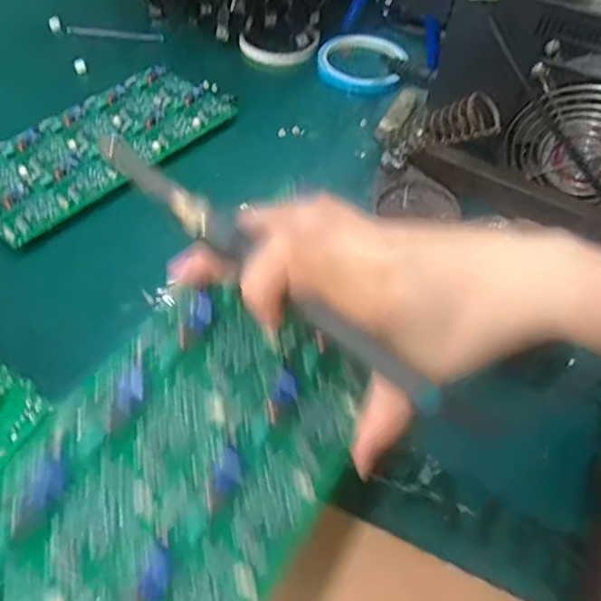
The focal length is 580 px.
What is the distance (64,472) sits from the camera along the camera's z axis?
8.33 inches

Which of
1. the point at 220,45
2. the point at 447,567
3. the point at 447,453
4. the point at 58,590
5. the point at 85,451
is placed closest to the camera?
the point at 58,590

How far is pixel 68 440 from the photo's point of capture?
21.6 cm

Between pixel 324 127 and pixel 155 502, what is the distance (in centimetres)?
38.6

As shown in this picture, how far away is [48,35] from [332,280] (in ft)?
1.675

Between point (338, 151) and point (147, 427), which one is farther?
point (338, 151)

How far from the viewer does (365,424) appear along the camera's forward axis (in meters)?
0.274

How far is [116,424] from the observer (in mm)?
226

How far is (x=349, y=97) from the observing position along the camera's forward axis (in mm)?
544

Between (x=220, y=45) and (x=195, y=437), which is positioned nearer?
(x=195, y=437)

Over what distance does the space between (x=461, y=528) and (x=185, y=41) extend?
51.5cm

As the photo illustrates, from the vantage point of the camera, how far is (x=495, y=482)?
333mm

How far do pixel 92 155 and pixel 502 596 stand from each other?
418mm

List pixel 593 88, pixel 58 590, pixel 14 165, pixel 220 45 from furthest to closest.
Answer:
pixel 220 45 → pixel 14 165 → pixel 593 88 → pixel 58 590

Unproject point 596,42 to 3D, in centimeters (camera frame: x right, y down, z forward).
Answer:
(20.2, -17.6, 39.3)

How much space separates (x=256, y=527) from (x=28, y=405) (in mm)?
131

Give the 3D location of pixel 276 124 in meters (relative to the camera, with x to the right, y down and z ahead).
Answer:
(-0.021, -0.158, 0.517)

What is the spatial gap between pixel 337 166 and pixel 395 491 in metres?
0.275

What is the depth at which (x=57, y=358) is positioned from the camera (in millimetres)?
360

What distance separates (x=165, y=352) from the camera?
0.809 ft

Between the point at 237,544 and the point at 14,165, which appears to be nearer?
the point at 237,544

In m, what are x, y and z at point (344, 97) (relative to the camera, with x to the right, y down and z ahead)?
(0.041, -0.192, 0.544)

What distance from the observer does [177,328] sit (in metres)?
0.253
